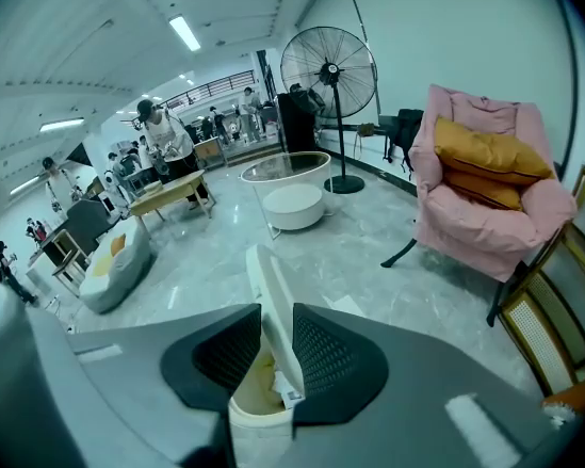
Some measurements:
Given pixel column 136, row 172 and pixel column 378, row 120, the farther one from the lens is pixel column 136, row 172.
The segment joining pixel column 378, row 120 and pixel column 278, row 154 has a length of 2.59 metres.
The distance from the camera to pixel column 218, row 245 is 1.20 metres.
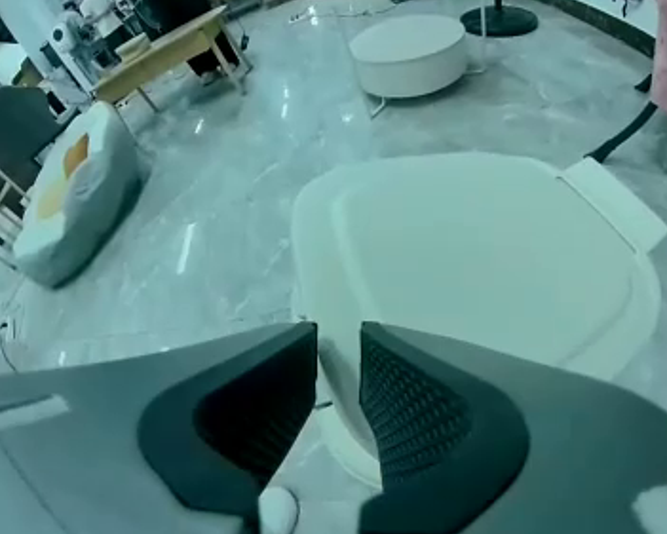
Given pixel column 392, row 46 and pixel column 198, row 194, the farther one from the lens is pixel column 198, row 194.
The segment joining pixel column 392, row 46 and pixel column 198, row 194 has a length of 0.93 metres.
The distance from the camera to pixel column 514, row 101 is 0.74 metres.
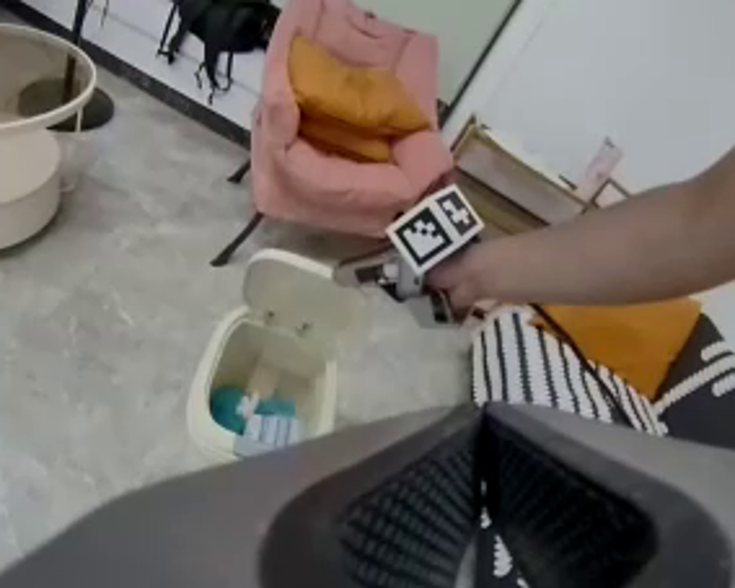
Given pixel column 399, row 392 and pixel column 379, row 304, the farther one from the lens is pixel column 379, row 304.
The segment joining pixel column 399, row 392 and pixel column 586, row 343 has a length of 0.60 metres.
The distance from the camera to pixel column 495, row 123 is 1.47 metres.
